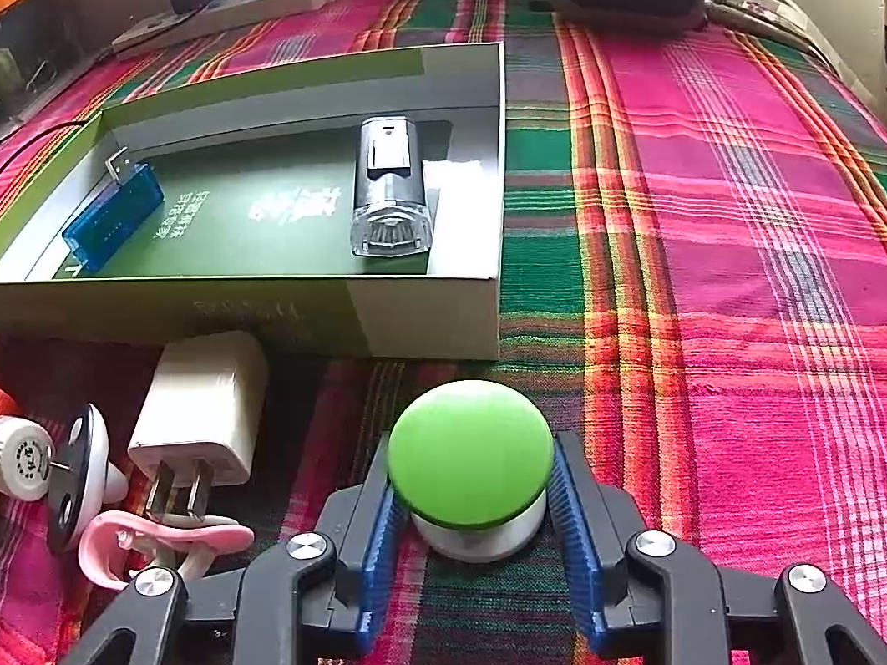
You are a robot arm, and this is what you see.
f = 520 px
I want to know how far the open green box near (x=227, y=294) is from the camera.
1: 5 inches 2: 11 inches 3: 22 inches
-> 1
Of the small torch near (x=392, y=198) and the white plug near (x=202, y=411), which lies nearer to the camera?
1: the small torch 2: the white plug
-> 2
Identify whichever of the green-capped tub near (x=471, y=469) and the blue stick near (x=114, y=215) lies farther from the camera.
1: the blue stick 2: the green-capped tub
-> 1
What does the small torch near (x=392, y=198) measure across? Report lengths in inches. Round it.
-> 1 inch.
